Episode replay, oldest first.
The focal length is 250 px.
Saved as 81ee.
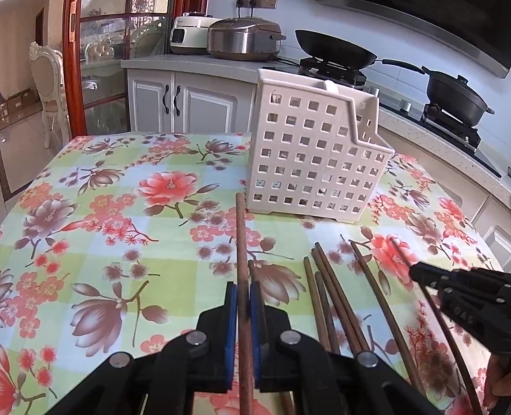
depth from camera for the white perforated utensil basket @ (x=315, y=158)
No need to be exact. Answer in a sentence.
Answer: It's roughly 24 cm from the lens.
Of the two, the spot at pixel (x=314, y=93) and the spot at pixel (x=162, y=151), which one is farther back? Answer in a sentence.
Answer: The spot at pixel (x=162, y=151) is further away.
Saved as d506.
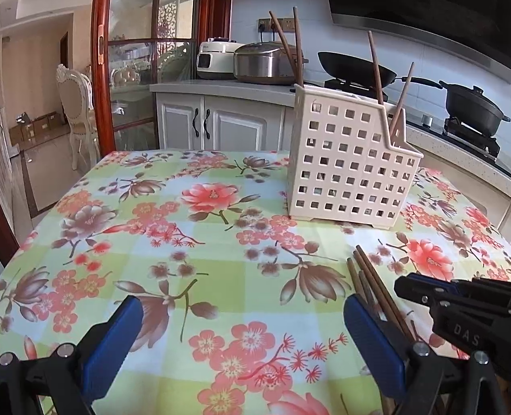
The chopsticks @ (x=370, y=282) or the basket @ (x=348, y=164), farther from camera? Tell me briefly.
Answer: Farther: the basket
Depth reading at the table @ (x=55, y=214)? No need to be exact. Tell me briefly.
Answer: Estimated at 27 cm.
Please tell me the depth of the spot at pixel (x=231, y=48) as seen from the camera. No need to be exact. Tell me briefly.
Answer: 111 cm.
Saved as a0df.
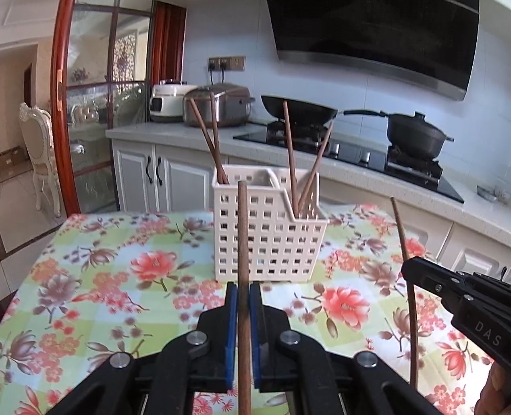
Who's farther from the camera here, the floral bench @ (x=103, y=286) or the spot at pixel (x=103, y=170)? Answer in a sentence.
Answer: The spot at pixel (x=103, y=170) is farther.
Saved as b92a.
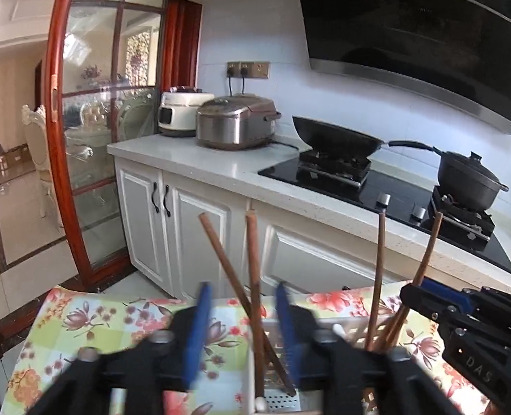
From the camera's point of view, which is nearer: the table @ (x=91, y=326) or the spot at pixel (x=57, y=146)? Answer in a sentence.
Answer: It's the table @ (x=91, y=326).
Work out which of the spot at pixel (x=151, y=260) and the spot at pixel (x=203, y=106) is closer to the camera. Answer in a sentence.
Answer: That would be the spot at pixel (x=203, y=106).
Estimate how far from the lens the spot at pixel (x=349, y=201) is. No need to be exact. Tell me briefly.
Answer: Estimated at 59 cm.
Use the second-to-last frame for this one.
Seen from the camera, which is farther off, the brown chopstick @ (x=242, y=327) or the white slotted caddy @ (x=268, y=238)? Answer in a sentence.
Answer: The white slotted caddy sits farther back.
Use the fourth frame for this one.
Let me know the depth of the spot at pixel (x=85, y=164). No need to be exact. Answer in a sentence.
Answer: That's 105 cm.
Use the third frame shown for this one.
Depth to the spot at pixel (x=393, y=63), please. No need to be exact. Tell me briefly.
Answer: Roughly 81 cm from the viewpoint.
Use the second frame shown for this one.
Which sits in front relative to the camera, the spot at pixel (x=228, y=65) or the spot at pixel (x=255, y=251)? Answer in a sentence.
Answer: That's the spot at pixel (x=255, y=251).
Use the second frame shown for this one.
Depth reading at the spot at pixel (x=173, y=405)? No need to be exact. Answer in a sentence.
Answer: I'd say 11 cm.
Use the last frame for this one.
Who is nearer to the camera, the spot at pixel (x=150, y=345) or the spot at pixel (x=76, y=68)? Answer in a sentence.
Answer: The spot at pixel (x=150, y=345) is closer.
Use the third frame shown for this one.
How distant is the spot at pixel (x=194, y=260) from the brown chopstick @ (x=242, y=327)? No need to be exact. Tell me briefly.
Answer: Somewhere around 28 cm.
